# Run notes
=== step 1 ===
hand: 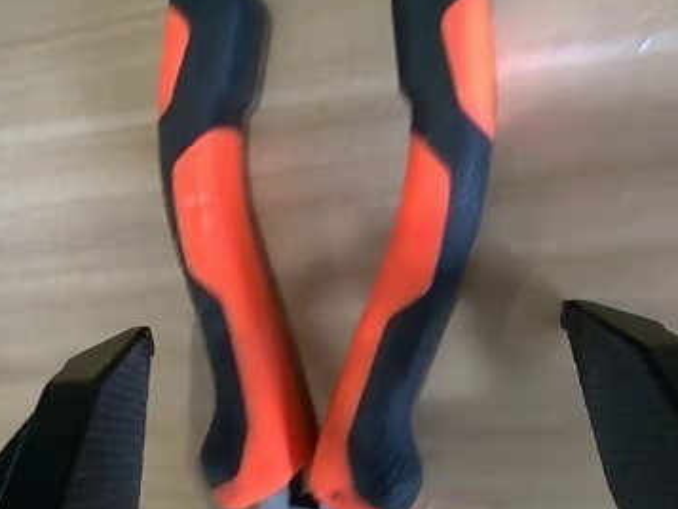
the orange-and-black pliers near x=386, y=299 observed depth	13 centimetres
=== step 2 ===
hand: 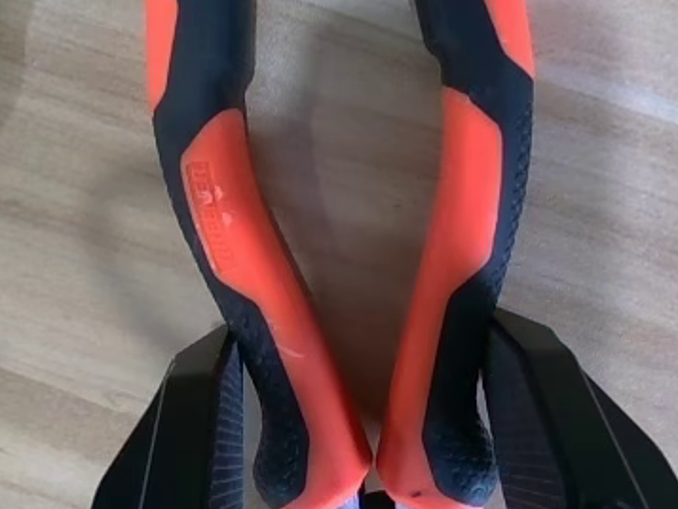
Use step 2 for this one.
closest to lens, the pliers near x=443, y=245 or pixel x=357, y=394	the pliers near x=443, y=245
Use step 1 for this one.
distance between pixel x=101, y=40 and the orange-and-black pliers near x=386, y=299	9 centimetres
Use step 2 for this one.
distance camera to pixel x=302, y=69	13 centimetres
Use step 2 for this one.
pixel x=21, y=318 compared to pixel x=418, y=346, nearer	pixel x=418, y=346
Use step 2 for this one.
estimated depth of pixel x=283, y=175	14 centimetres
